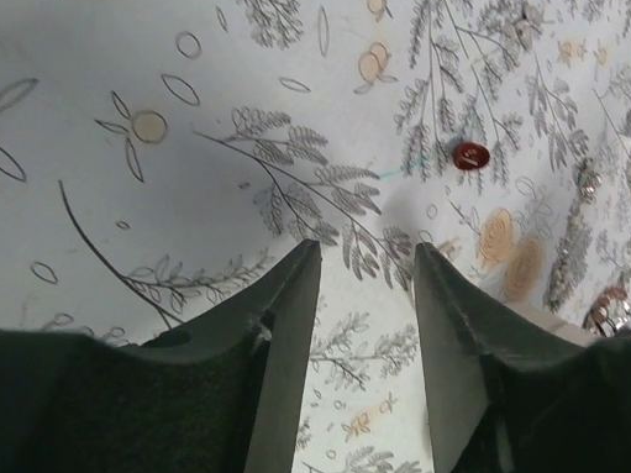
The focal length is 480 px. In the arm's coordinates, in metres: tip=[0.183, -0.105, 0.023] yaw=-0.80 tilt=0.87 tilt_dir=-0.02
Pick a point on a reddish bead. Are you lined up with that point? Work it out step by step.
Reddish bead: pixel (471, 157)
Where the gripper would land if it went straight down: (321, 235)
Error right in the image ≈ 0.072 m
Error up in the image ≈ 0.018 m
Image right, in the arm's axes = (cos(yaw), sin(yaw)) = (cos(-0.80), sin(-0.80)) = (0.697, -0.717)
Image up, in the arm's axes = (-sin(yaw), cos(yaw)) = (0.717, 0.697)
Move = error right * image right + error up * image up = 0.072 * (0.697, -0.717) + 0.018 * (0.717, 0.697) = (0.063, -0.039) m
Goal = tip + move = (0.183, -0.105) + (0.063, -0.039) = (0.246, -0.144) m
Distance to move = sqrt(0.063^2 + (-0.039)^2) = 0.074 m
Lined up (within 0.02 m)? 0.074 >= 0.02, so no
